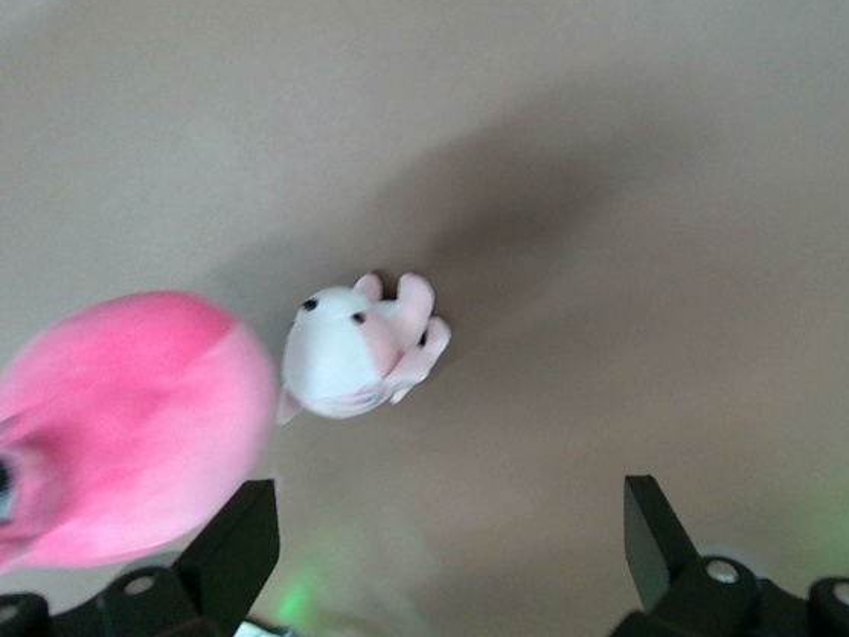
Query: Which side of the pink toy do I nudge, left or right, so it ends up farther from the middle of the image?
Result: right
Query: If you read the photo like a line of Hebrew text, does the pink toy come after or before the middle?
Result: after
